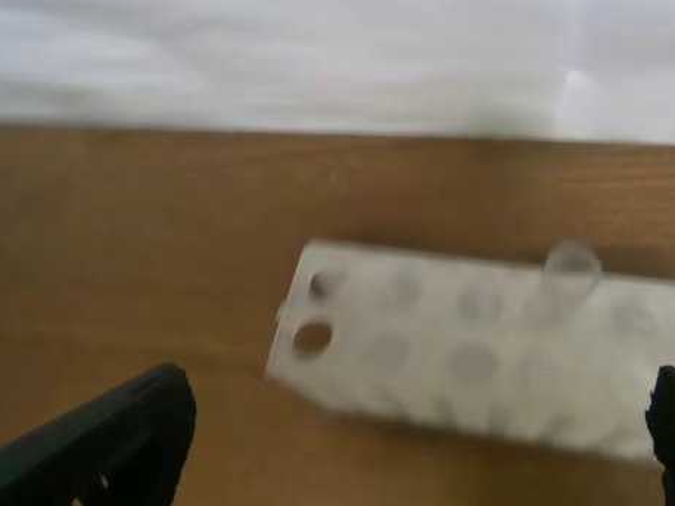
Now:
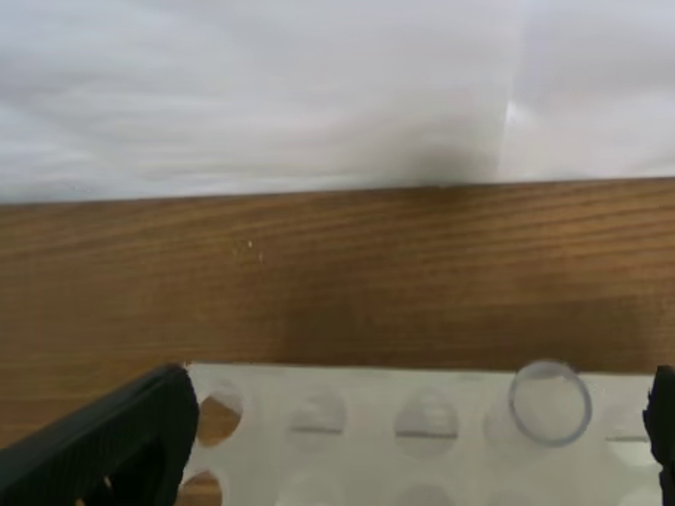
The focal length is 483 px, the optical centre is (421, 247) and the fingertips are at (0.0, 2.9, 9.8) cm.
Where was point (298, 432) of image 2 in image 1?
[384, 302]
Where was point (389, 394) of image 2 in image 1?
[454, 278]
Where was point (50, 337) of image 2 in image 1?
[173, 237]
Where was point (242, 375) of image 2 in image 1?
[346, 257]
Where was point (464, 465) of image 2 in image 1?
[506, 333]
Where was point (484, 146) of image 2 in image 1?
[541, 107]
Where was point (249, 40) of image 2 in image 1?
[352, 2]
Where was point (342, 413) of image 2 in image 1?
[417, 293]
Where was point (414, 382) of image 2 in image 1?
[474, 271]
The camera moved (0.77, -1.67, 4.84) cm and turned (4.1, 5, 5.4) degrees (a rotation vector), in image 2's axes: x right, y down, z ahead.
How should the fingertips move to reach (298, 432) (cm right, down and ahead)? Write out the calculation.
Same point in image 1: (384, 302)
Lens distortion: small
With the camera's turn undone = (384, 302) rotated by (-4.1, -5, -5.4) degrees = (348, 343)
Shift in y = 343 - 432 = -89 px
Pixels from centre = 343 - 247 = 96 px
Depth = (focal length * move down - pixels from centre * move ahead) / shift = (483 * (-1.67) - 96 * 4.84) / (-89) = (-806.61 - 464.64) / (-89) = -1271.25 / (-89) = 14.3 cm
Right of the camera = (x - centre x) * depth / focal length = (298 - 421) * 14.3 / 483 = -3.6 cm
Down from the camera = (y - centre y) * depth / focal length = (432 - 247) * 14.3 / 483 = 5.5 cm
Offset = (right, down, depth) - fingertips = (-3.6, 5.5, 14.3) - (0.0, 2.9, 9.8) = (-3.6, 2.6, 4.5) cm
Is that point where the fingertips would close? no
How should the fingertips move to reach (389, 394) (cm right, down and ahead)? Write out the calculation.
Same point in image 1: (454, 278)
Lens distortion: small
With the camera's turn undone = (454, 278) rotated by (-4.1, -5, -5.4) degrees = (416, 311)
Shift in y = 311 - 394 = -83 px
Pixels from centre = 311 - 247 = 64 px
Depth = (focal length * move down - pixels from centre * move ahead) / shift = (483 * (-1.67) - 64 * 4.84) / (-83) = (-806.61 - 309.76) / (-83) = -1116.37 / (-83) = 13.5 cm
Right of the camera = (x - centre x) * depth / focal length = (389 - 421) * 13.5 / 483 = -0.9 cm
Down from the camera = (y - centre y) * depth / focal length = (394 - 247) * 13.5 / 483 = 4.1 cm
Offset = (right, down, depth) - fingertips = (-0.9, 4.1, 13.5) - (0.0, 2.9, 9.8) = (-0.9, 1.2, 3.7) cm
Is that point where the fingertips would close? no
